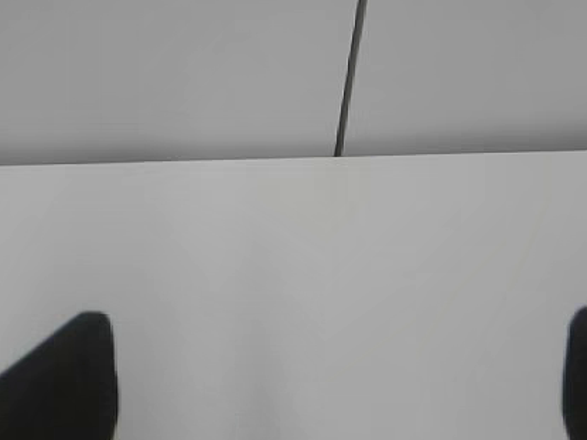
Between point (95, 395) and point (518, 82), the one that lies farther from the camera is point (518, 82).
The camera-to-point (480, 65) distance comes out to 45.1 centimetres.
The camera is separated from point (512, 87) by 47.0 centimetres.
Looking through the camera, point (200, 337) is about 40.8 centimetres away.
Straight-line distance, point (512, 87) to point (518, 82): 0.5 centimetres.
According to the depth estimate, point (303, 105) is 46.7 centimetres from the camera.
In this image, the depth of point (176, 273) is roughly 43.4 centimetres.
